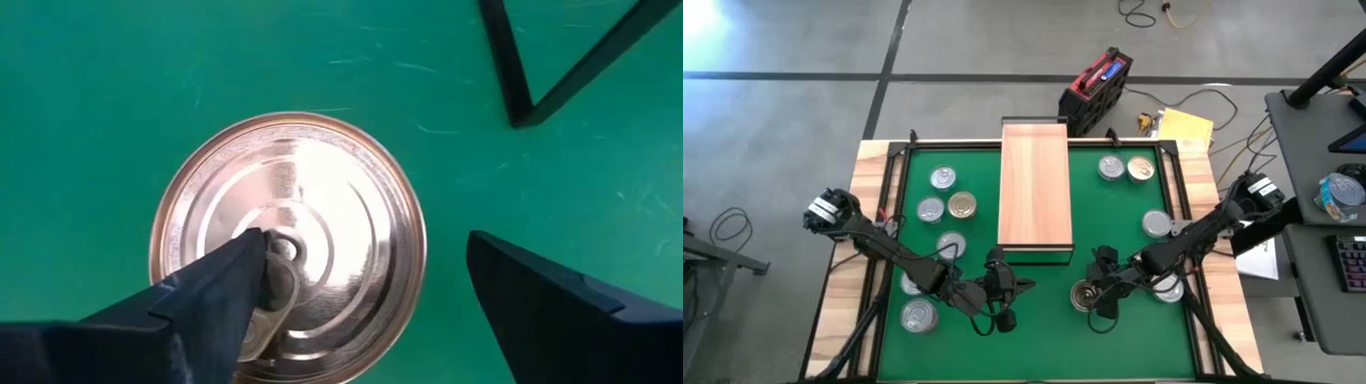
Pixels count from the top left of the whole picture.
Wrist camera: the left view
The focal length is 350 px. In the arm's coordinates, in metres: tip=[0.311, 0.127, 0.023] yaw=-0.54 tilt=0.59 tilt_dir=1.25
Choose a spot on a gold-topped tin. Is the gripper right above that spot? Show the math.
Gold-topped tin: at (288, 240)
Where the gripper would land: (373, 251)
Offset right in the picture: about -0.026 m
Offset up in the picture: about 0.003 m
Picture right, in the arm's axes = (cos(yaw), sin(yaw)) = (cos(-0.54), sin(-0.54)) = (0.858, -0.514)
Picture up, in the arm's axes = (-sin(yaw), cos(yaw)) = (0.514, 0.858)
Move = offset right * picture right + offset up * picture up = -0.026 * (0.858, -0.514) + 0.003 * (0.514, 0.858) = (-0.021, 0.016) m
Goal = tip + move = (0.311, 0.127) + (-0.021, 0.016) = (0.290, 0.143) m
Length of the move = sqrt((-0.021)^2 + 0.016^2) = 0.026 m
Lined up (within 0.02 m)? 0.026 >= 0.02, so no
